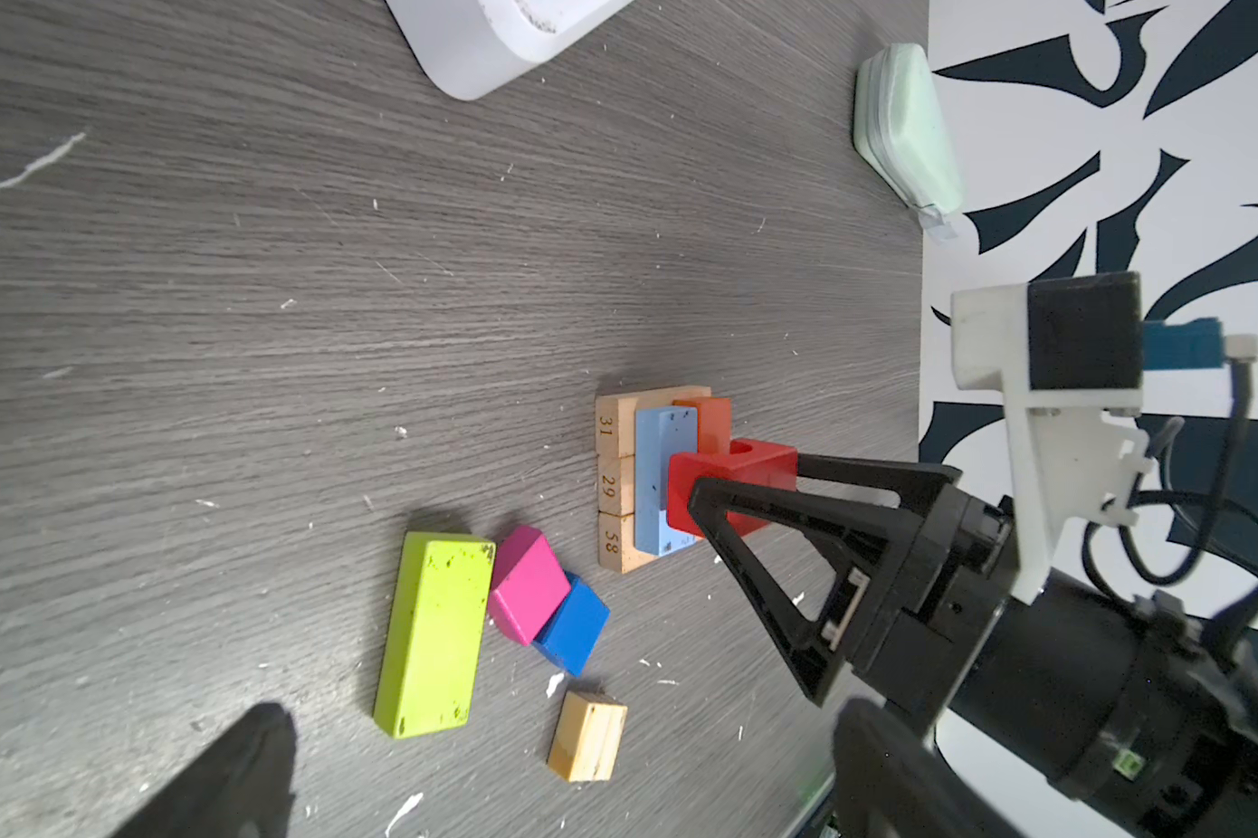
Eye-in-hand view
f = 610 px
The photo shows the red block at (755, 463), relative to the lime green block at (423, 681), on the right.
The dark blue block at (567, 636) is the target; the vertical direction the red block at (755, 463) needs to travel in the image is down.
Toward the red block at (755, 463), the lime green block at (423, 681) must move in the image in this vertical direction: up.
